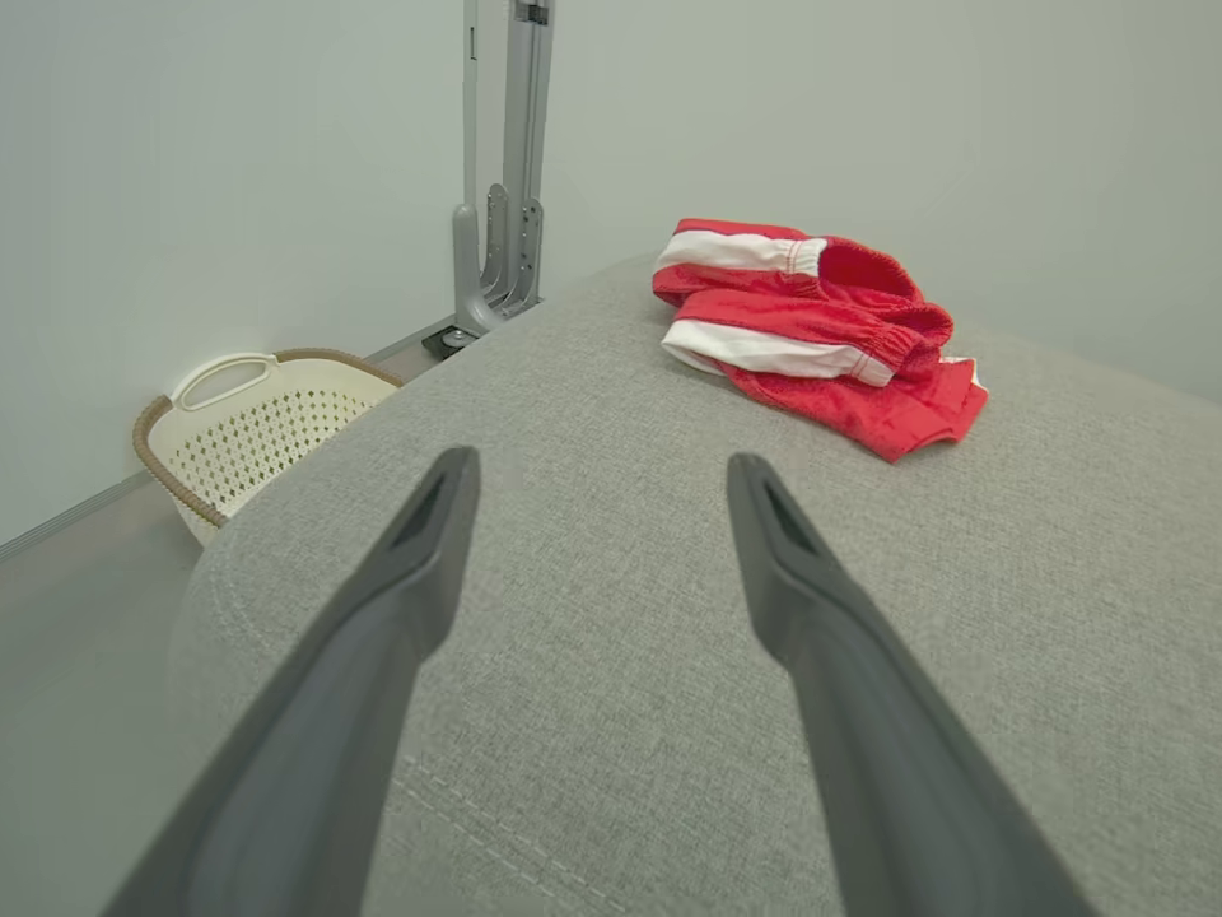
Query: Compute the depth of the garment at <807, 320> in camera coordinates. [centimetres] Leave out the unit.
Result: 30.3
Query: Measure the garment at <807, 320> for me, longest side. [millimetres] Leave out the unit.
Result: 195
